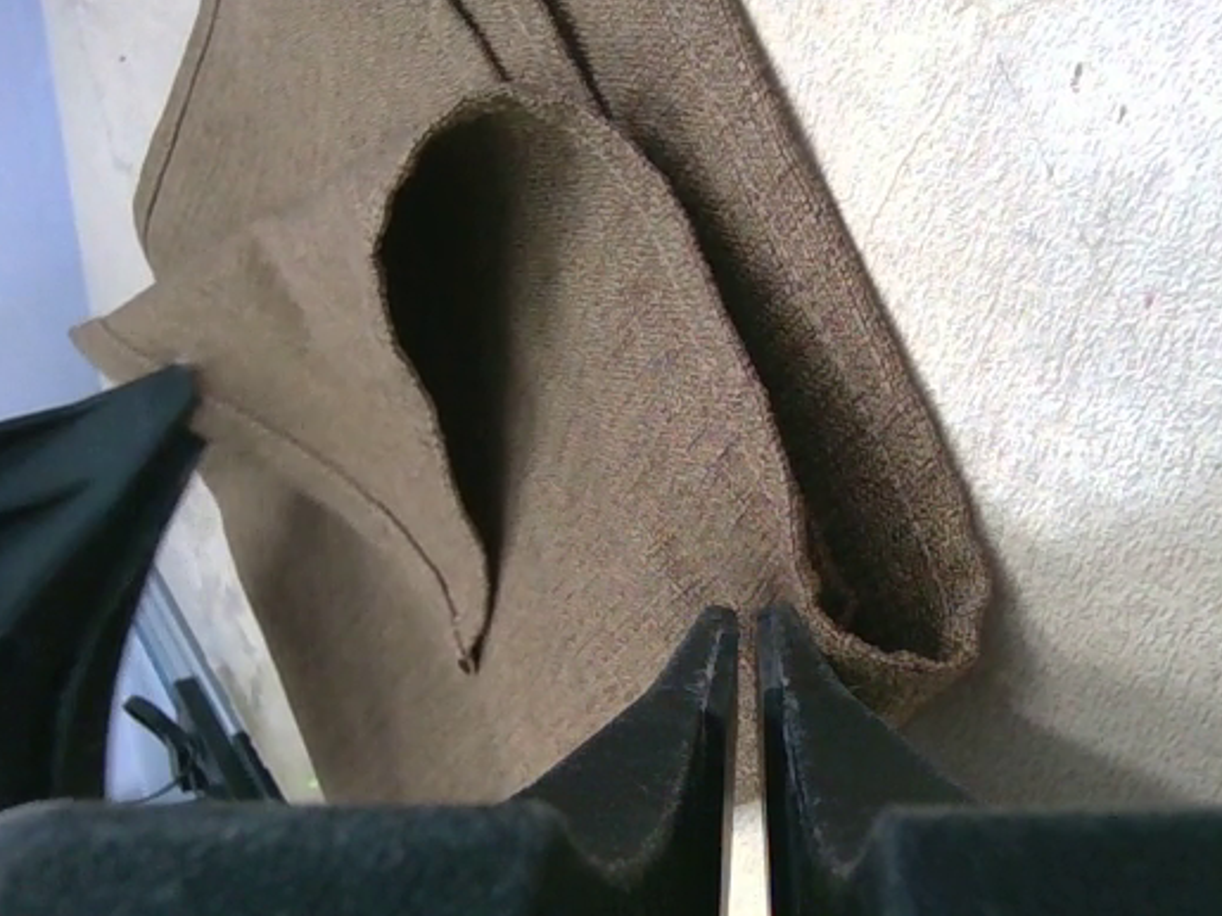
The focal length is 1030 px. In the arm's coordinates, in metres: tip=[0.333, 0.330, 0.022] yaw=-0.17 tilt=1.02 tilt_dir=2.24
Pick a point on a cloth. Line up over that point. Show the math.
Cloth: pixel (565, 423)
Going straight down, the gripper lands at: (775, 618)
Error right in the picture ≈ -0.050 m
Error up in the picture ≈ 0.023 m
Picture right, in the arm's axes = (cos(yaw), sin(yaw)) = (cos(-0.17), sin(-0.17)) = (0.986, -0.169)
Picture up, in the arm's axes = (-sin(yaw), cos(yaw)) = (0.169, 0.986)
Move = error right × picture right + error up × picture up = -0.050 × (0.986, -0.169) + 0.023 × (0.169, 0.986) = (-0.045, 0.031) m
New position = tip + move = (0.333, 0.330) + (-0.045, 0.031) = (0.288, 0.361) m
Length of the move = √((-0.045)² + 0.031²) = 0.055 m
Lined up before moving (within 0.02 m)? 0.055 ≥ 0.02, so no
